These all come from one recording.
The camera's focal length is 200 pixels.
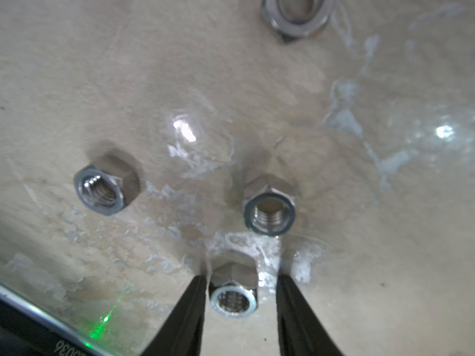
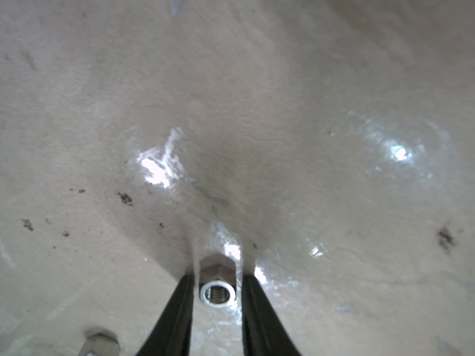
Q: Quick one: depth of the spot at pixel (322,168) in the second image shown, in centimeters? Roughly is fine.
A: 8
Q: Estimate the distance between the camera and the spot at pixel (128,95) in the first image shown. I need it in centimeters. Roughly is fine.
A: 6
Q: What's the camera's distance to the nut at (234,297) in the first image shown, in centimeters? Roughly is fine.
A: 9
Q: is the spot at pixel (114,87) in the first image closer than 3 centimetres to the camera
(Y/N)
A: N
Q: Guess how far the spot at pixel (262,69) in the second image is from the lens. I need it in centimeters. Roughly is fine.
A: 6
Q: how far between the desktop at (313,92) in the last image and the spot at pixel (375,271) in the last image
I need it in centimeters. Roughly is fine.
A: 8
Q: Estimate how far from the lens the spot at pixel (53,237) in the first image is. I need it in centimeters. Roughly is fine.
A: 9
